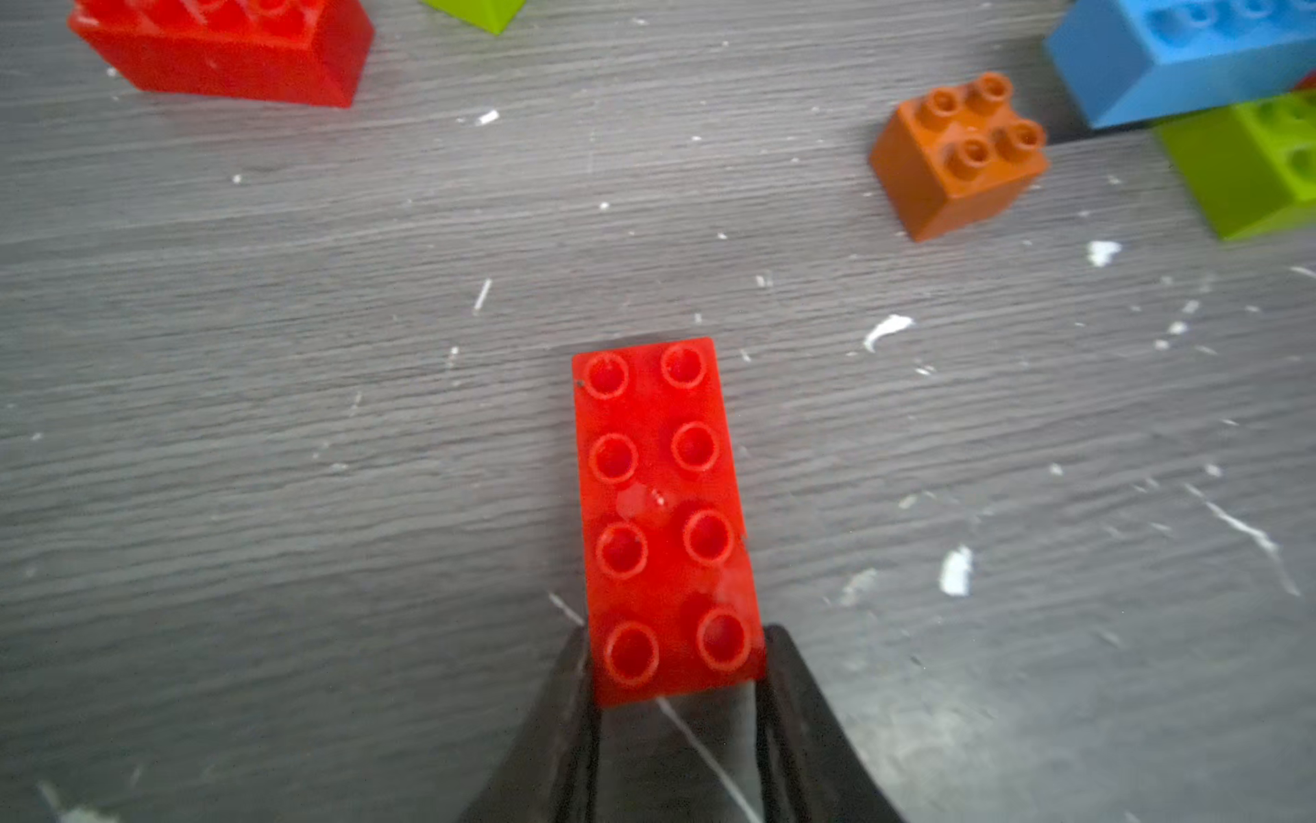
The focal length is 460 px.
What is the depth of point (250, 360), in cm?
11.3
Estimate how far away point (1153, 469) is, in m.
0.12
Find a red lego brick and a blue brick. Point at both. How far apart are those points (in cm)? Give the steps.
Red lego brick: at (669, 578), depth ≈ 8.5 cm
Blue brick: at (1149, 58), depth ≈ 11.8 cm
Offset in the image plane ≈ 16.7 cm
Depth offset = 11.8 − 8.5 = 3.3 cm
Distance = √(offset in the image plane² + depth offset²) = √(16.7² + 3.3²) = 17.0 cm
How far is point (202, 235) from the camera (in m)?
0.12
